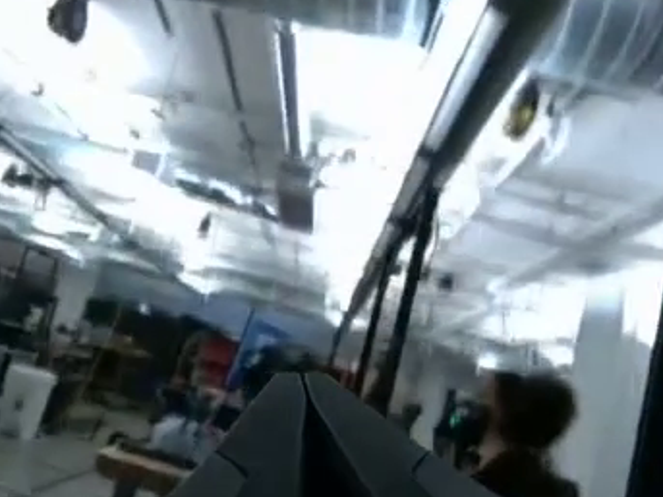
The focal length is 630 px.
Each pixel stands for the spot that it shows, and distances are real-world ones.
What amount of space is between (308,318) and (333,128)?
207.6cm

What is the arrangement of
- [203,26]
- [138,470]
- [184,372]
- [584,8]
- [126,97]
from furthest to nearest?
1. [184,372]
2. [126,97]
3. [203,26]
4. [584,8]
5. [138,470]

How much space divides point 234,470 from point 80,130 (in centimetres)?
488.2

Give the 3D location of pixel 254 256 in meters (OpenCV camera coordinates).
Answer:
(-0.676, 0.071, 5.337)

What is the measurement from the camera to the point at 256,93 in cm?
349.9

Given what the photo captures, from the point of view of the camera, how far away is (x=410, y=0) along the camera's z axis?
2245 millimetres

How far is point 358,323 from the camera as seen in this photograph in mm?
5248

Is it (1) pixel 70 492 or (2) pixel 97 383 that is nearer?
(1) pixel 70 492

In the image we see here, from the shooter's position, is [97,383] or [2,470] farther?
[97,383]

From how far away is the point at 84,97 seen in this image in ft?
13.129

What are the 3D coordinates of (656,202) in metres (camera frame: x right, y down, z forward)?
(1.728, -0.239, 3.632)

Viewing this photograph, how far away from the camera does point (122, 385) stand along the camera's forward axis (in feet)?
16.786

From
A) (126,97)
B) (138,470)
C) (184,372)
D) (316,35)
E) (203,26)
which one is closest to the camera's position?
(138,470)

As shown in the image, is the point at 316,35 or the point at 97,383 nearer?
the point at 316,35

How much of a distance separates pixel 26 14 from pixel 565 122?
2793mm

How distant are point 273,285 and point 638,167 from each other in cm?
287.8

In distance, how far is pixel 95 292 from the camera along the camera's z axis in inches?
208.17

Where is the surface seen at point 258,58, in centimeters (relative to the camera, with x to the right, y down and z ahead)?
(-38.4, -95.4, 322.0)

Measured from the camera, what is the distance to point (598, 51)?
7.433ft

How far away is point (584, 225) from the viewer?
4.093 m

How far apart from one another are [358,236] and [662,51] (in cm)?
314.9

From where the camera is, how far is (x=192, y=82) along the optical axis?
3.551 meters

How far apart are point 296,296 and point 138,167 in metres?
1.682
